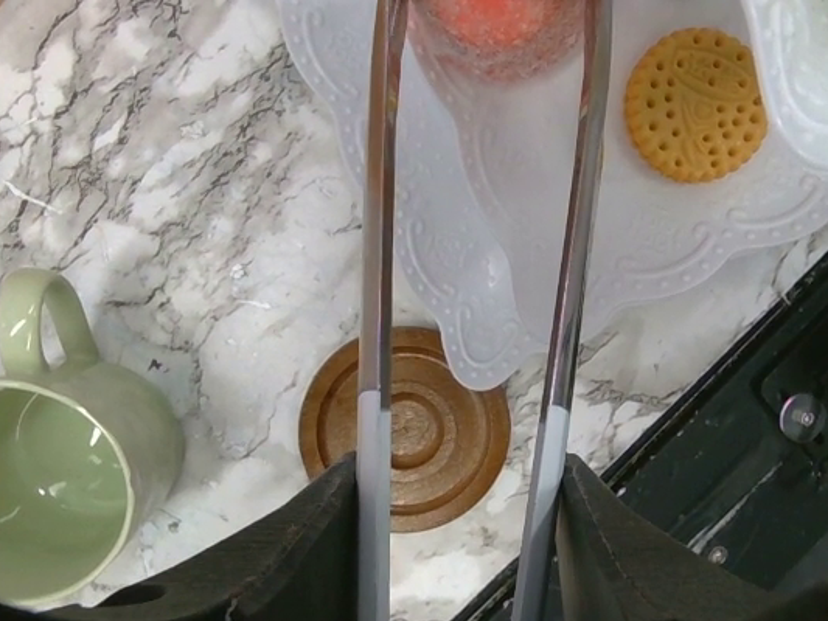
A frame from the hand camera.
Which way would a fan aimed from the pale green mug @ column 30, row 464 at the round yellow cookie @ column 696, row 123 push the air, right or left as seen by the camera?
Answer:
right
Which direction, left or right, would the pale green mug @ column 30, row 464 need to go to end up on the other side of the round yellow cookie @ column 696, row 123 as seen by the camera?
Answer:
right
